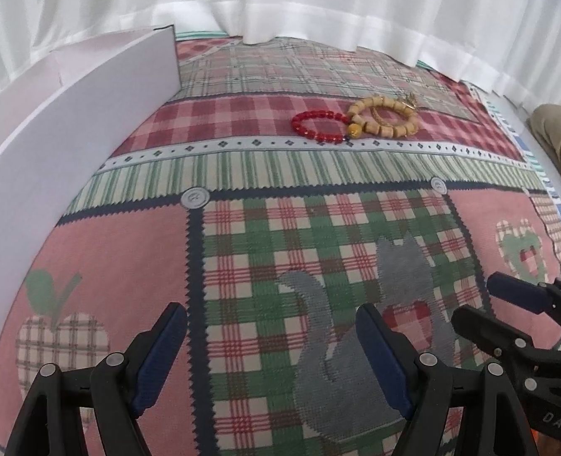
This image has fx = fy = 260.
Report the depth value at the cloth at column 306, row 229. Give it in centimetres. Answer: 19.6
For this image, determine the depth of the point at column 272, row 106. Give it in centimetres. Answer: 28.2
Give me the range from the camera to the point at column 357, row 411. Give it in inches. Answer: 4.9
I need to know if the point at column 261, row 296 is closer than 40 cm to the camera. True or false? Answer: true
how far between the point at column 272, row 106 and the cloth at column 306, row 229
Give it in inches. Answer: 6.7
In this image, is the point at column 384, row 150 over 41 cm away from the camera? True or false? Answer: false
